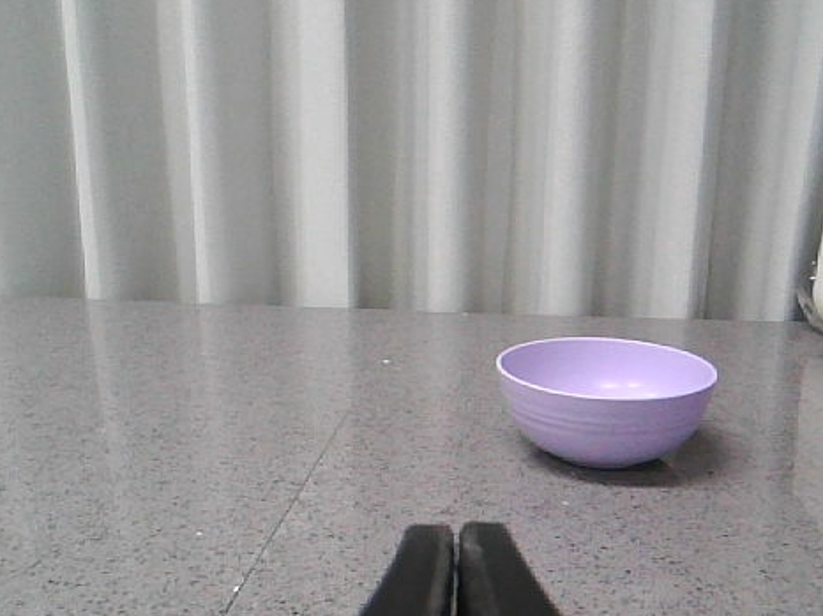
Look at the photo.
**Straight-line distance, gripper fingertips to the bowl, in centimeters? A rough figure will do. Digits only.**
37

